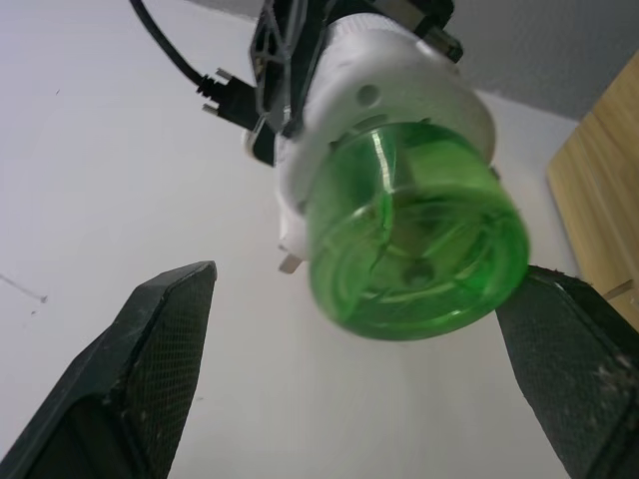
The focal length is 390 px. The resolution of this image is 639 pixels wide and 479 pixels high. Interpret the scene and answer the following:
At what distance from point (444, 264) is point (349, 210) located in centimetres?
2.4

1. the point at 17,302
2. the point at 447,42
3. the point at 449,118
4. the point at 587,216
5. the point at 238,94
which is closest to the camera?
the point at 449,118

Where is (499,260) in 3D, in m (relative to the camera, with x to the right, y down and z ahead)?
(0.037, 0.005, 0.081)

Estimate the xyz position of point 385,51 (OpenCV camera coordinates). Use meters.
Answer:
(0.015, -0.043, 0.091)

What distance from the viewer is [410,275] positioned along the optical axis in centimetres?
8.6

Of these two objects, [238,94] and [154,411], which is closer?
[154,411]

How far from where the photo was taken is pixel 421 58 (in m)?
0.09

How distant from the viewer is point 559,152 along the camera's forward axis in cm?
52.5

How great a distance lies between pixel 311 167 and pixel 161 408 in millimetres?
62

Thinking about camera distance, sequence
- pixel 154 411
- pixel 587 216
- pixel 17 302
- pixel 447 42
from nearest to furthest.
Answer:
pixel 154 411 → pixel 447 42 → pixel 17 302 → pixel 587 216

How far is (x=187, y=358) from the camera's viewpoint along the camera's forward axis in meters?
0.08

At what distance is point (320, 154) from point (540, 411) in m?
0.07

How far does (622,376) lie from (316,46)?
97 millimetres

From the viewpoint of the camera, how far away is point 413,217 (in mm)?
76

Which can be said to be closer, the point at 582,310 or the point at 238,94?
the point at 582,310

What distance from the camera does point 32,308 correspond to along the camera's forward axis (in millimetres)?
292

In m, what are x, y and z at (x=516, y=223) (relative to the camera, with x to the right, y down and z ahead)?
(0.039, -0.003, 0.077)

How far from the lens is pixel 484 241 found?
80mm

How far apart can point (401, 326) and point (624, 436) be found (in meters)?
0.04

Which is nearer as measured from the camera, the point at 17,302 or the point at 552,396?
the point at 552,396

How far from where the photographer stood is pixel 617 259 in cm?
37.0

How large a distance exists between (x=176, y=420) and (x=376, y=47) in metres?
0.09

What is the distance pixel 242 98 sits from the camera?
19.5cm
